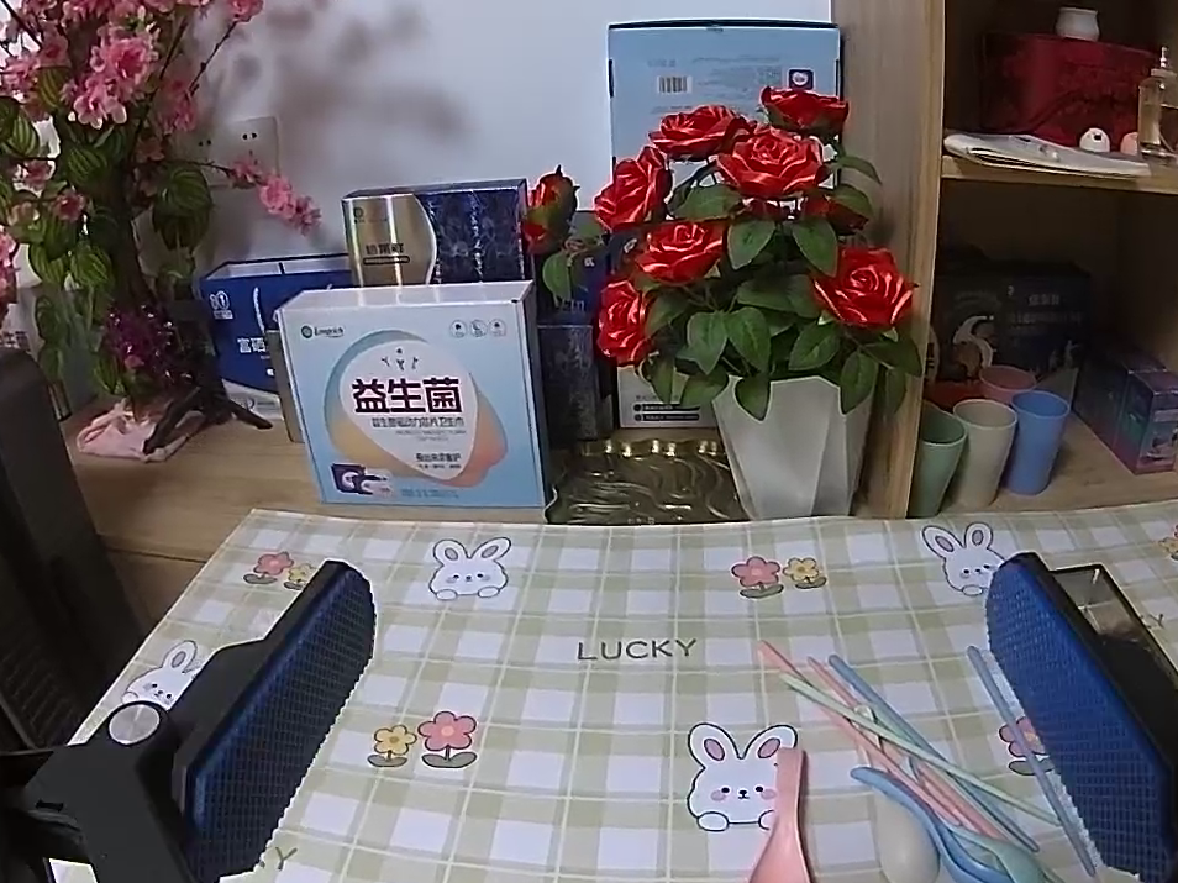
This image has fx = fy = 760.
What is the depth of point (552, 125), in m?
0.936
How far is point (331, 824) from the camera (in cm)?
37.7
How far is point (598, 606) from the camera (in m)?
0.606
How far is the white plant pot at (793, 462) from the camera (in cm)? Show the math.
Actual size ≈ 13.1 cm
Opposite edges: (727, 453), (864, 442)
Size in the image = √((864 − 727)² + (453 − 442)²) = 137 px
Distance = focal length × actual size ÷ size in the image = 760 × 13.1 ÷ 137 = 72.7 cm
